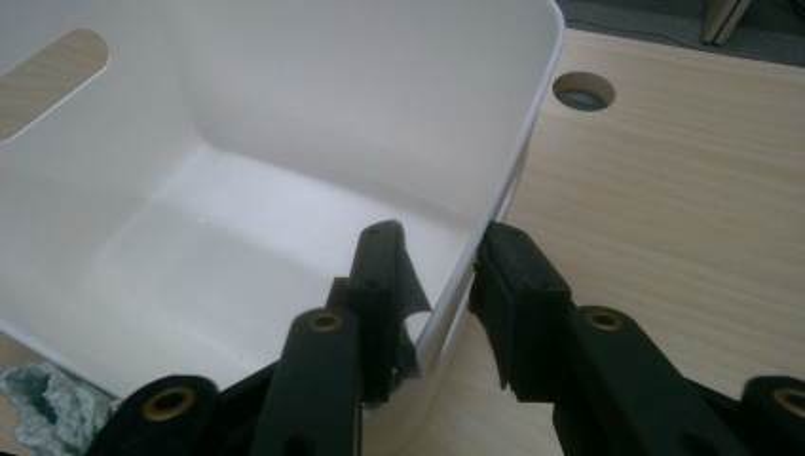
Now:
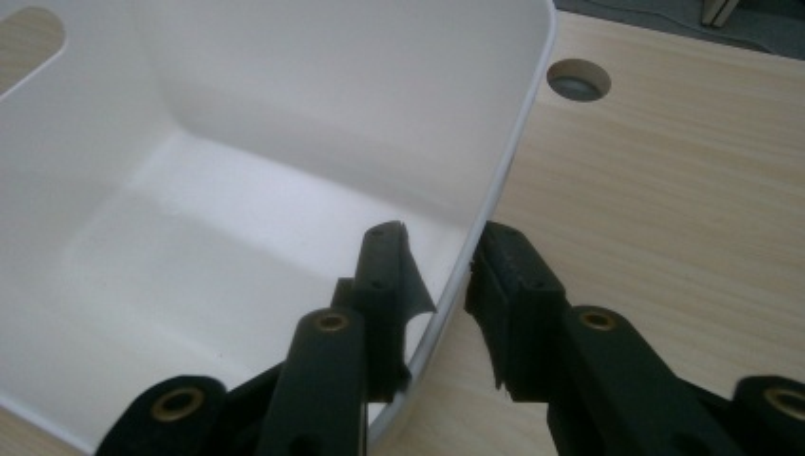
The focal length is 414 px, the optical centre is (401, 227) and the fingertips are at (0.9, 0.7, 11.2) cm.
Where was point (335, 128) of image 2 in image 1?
[350, 136]
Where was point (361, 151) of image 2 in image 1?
[376, 158]
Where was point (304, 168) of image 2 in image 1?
[321, 176]
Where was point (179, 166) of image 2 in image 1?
[203, 175]
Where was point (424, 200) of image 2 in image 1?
[432, 205]
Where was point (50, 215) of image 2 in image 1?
[83, 220]
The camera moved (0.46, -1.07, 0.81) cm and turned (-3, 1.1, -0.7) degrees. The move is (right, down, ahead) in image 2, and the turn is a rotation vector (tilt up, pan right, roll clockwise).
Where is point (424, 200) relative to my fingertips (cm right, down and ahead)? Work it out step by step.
Match in image 1: (432, 205)
Lens distortion: small
Without the rotation = (432, 205) rotated by (3, -1.1, 0.7) degrees = (425, 184)
Parallax in y = 184 - 200 = -16 px
Pixels from centre = 184 - 227 = -43 px
Depth = (focal length × move down - pixels from centre × move ahead) / parallax = (414 × (-1.07) - (-43) × 0.81) / (-16) = (-442.98 - (-34.83)) / (-16) = -408.15 / (-16) = 25.5 cm
Right of the camera = (x - centre x) × depth / focal length = (424 - 401) × 25.5 / 414 = 1.4 cm
Down from the camera = (y - centre y) × depth / focal length = (200 - 227) × 25.5 / 414 = -1.7 cm
From the fingertips = (right, down, depth) - fingertips = (1.4, -1.7, 25.5) - (0.9, 0.7, 11.2) = (0.5, -2.4, 14.3) cm
Would closing now pinch that exact spot? no
